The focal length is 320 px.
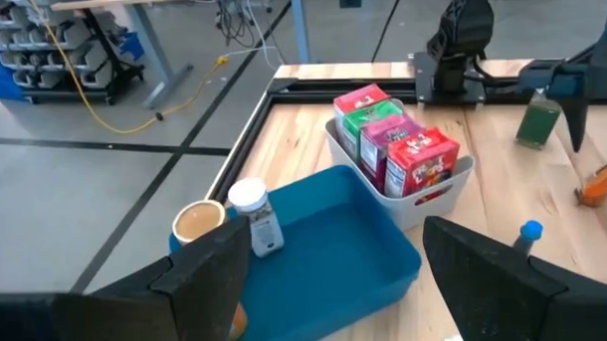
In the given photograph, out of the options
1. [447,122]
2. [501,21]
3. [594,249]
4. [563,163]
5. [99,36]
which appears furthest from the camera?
[501,21]

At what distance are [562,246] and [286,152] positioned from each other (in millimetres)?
429

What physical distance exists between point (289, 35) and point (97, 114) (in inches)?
74.50

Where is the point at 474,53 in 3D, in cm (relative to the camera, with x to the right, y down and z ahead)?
(29.7, -20.4, 55.4)

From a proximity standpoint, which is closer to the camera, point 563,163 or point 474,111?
point 563,163

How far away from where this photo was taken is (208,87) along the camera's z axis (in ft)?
8.832

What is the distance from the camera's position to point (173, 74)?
2859mm

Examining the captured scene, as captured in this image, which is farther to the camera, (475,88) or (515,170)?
(475,88)

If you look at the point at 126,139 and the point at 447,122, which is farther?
the point at 126,139

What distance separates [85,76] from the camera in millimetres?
2541

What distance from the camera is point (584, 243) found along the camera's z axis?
15.17 inches

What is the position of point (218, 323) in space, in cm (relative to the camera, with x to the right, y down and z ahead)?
(-2.1, 3.8, 8.0)

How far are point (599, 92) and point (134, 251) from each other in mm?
1733

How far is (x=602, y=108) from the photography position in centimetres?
55.8

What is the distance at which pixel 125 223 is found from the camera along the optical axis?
170.0 centimetres

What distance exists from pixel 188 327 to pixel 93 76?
305.2 cm

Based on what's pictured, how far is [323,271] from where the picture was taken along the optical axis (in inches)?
16.12

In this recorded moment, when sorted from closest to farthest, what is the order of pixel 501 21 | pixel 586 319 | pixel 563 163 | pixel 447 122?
pixel 586 319
pixel 563 163
pixel 447 122
pixel 501 21

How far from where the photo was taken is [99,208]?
1.810m

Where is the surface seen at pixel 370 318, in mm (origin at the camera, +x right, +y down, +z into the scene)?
(76, 168, 358)

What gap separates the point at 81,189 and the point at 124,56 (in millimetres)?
1480

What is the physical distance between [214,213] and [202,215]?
1.3 cm

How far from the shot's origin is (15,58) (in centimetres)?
258.2
